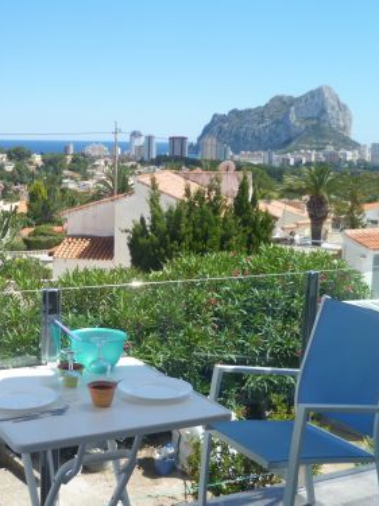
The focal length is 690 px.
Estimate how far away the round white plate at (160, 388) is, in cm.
202.3
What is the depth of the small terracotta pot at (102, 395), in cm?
189.7
